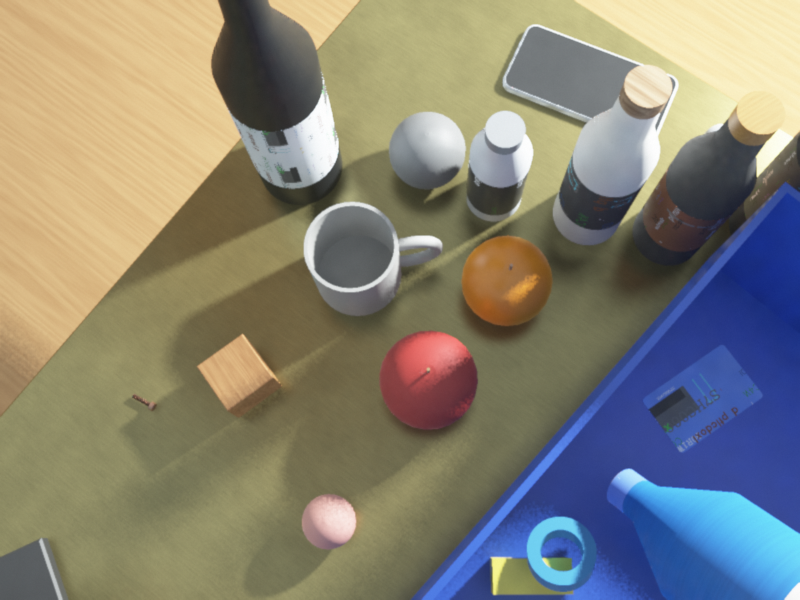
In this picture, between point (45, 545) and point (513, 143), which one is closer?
point (513, 143)

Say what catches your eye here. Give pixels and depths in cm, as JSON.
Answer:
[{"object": "block", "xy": [521, 576], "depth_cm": 68.1}]

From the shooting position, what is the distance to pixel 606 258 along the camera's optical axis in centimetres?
77.7

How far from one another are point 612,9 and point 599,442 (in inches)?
46.47

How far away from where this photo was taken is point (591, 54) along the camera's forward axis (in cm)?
81.9

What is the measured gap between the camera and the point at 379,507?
729 millimetres

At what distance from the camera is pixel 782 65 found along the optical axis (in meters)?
1.637

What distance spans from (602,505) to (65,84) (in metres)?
1.370

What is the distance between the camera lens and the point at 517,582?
68.0 cm

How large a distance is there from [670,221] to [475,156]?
0.525ft

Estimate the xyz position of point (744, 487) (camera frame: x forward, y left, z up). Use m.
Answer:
(0.721, -0.280, -0.152)

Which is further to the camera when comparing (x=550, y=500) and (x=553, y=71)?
(x=553, y=71)

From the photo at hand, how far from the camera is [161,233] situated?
79.7 centimetres

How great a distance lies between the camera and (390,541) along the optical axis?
28.43 inches

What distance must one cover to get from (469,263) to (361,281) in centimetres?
10.4

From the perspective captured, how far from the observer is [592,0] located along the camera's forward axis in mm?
1684

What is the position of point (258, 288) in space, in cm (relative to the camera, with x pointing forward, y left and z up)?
(78.1, 12.5, 1.0)

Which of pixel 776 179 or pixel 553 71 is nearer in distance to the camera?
pixel 776 179
